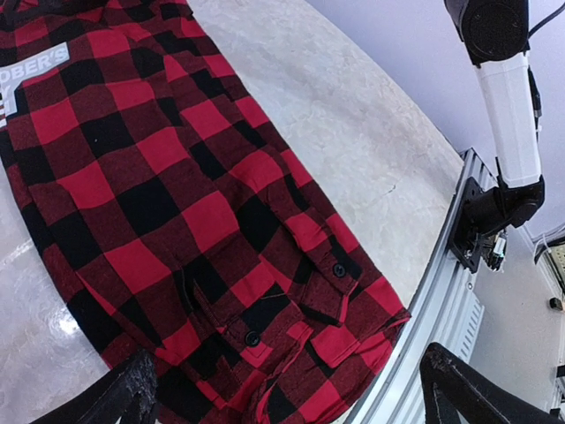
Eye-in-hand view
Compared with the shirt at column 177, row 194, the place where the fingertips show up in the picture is lower.
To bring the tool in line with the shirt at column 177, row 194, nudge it left.
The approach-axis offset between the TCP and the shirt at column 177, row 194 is 15.2 centimeters.
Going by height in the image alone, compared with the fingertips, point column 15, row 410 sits lower.
